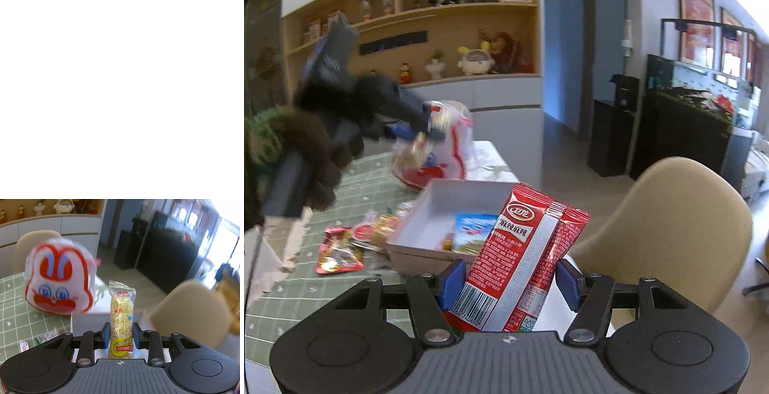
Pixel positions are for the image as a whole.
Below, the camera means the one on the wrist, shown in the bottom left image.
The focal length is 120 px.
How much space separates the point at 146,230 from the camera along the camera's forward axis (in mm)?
1983

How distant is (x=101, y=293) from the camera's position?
0.457 m

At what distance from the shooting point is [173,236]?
1666 millimetres

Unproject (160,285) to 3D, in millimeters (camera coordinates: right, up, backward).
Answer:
(728, 203, -2139)

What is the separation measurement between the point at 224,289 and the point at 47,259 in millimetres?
2215

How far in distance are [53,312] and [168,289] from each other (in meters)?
1.995

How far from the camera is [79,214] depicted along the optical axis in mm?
974

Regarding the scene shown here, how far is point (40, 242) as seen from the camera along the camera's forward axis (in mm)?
653

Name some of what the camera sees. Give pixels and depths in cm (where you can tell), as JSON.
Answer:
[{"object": "rabbit-faced snack bag", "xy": [59, 282], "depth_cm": 27.3}, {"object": "clear-wrapped rice-crisp bar", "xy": [122, 317]}]

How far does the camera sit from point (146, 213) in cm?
183.6

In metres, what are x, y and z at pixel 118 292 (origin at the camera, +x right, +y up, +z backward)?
(-0.001, 0.006, -0.174)

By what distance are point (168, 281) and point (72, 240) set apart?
1.617 m

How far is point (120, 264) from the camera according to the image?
2360 millimetres

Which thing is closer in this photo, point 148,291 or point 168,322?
point 168,322

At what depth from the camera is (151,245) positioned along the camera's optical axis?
6.685 ft

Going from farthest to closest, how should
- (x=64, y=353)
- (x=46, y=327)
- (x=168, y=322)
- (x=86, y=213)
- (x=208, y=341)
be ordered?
(x=86, y=213)
(x=168, y=322)
(x=208, y=341)
(x=46, y=327)
(x=64, y=353)

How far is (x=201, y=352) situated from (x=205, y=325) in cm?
57.7

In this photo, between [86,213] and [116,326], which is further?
[86,213]
